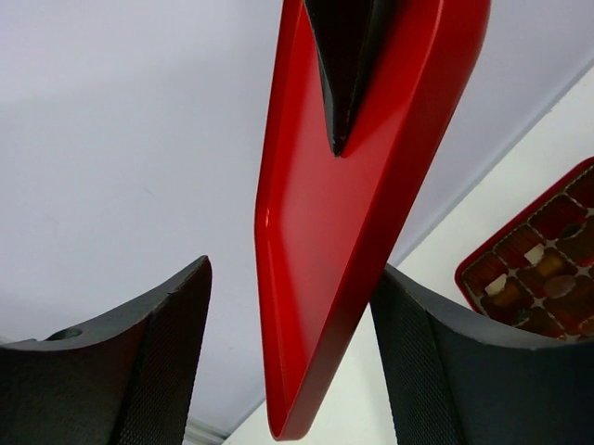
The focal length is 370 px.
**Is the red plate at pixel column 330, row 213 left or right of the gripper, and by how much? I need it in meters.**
right by 0.017

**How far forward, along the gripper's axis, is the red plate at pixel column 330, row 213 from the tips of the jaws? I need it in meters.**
0.019

